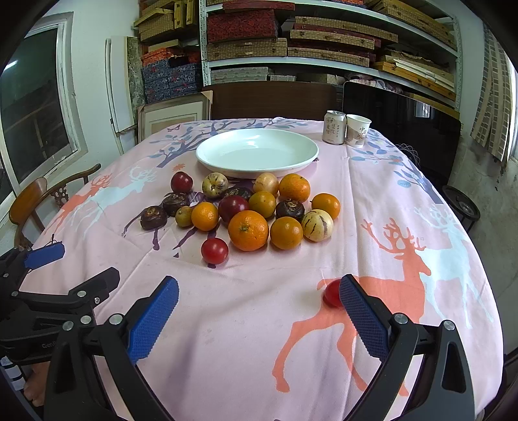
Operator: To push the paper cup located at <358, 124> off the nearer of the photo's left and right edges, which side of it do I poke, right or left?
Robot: left
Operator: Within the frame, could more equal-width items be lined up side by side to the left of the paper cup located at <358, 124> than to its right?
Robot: yes
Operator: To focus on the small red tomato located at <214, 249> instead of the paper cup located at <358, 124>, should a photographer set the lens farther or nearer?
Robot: nearer
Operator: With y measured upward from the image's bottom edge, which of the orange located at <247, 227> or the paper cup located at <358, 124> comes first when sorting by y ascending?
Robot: the orange
